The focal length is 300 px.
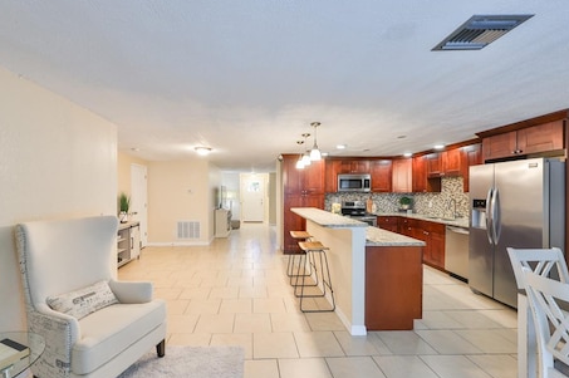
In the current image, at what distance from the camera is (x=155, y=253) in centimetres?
660

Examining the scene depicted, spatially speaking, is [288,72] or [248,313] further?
[248,313]

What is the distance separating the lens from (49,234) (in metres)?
2.11

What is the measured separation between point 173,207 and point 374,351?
619cm

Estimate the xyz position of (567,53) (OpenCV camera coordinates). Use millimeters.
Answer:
(1725, -826, 1936)

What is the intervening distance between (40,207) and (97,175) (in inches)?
35.2

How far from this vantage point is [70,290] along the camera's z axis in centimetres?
218

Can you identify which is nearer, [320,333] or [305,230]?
[320,333]

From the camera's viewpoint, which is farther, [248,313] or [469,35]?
[248,313]

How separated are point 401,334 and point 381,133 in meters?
2.56

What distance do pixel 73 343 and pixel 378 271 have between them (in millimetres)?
2610

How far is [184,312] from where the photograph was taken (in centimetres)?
335

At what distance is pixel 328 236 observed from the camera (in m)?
3.97

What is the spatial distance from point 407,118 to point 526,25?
1829 millimetres

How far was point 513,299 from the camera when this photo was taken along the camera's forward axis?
3.52 metres

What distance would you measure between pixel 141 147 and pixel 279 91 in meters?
3.87

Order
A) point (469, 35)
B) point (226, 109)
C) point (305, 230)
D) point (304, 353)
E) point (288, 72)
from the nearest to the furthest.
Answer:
1. point (469, 35)
2. point (288, 72)
3. point (304, 353)
4. point (226, 109)
5. point (305, 230)

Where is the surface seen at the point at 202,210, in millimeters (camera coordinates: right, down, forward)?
(-2148, 573, 7585)

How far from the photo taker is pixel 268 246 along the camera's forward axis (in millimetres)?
7433

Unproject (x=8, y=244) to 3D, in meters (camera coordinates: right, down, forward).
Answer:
(-1.99, 0.40, 2.02)

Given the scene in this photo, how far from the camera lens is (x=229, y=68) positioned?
205cm

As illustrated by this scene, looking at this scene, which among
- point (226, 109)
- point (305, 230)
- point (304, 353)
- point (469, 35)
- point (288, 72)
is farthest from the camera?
point (305, 230)

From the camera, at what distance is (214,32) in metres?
1.60
